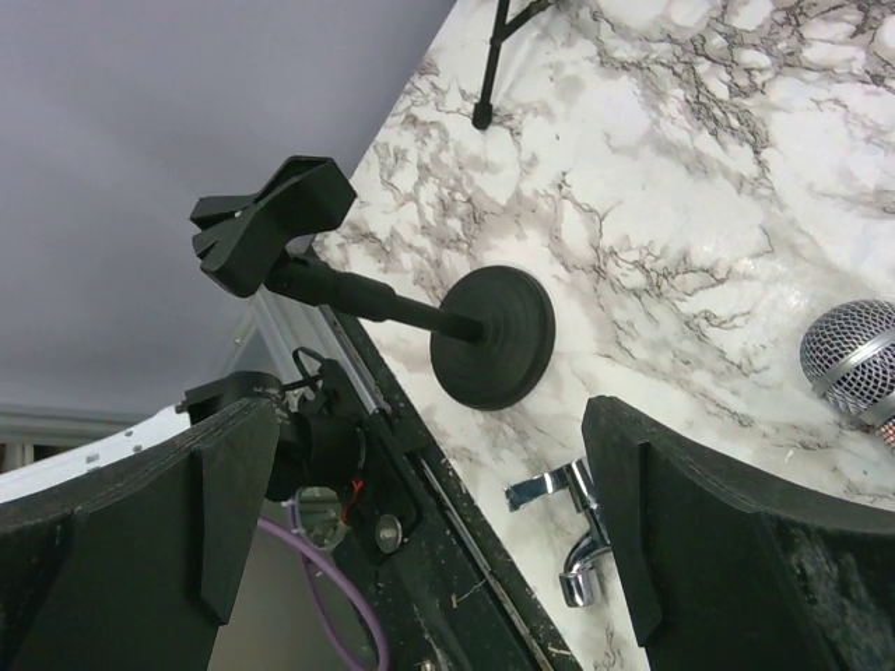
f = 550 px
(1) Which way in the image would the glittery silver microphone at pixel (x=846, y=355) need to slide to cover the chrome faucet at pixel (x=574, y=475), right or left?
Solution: Left.
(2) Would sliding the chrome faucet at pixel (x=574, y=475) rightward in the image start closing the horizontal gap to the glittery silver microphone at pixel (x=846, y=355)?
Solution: Yes.
